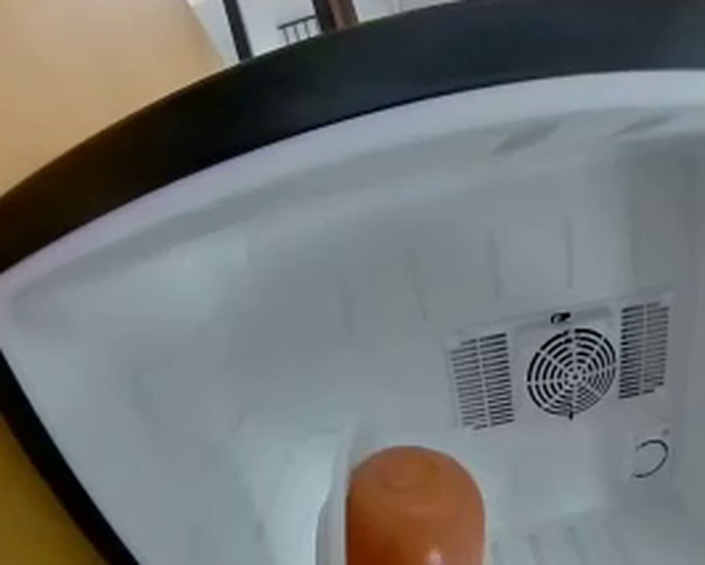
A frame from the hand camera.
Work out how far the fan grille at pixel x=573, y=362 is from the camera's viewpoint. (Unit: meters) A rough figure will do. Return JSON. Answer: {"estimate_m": 0.32}
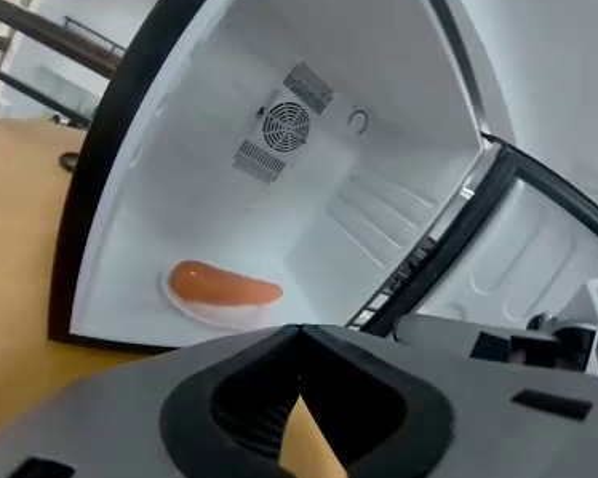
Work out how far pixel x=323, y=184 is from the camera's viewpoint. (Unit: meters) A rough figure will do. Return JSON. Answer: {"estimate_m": 0.49}
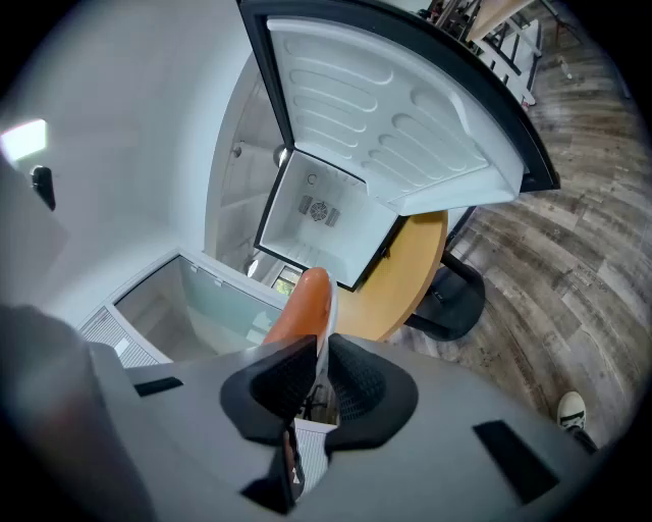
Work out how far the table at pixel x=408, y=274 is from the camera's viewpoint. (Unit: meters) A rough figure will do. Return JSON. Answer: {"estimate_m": 0.40}
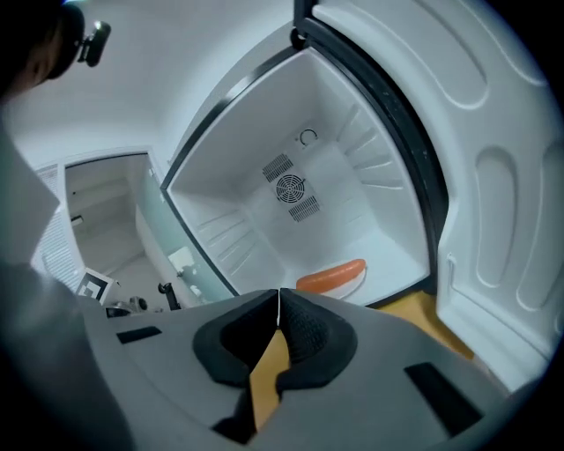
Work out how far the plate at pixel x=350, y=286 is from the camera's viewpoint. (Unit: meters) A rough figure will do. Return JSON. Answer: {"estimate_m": 0.26}
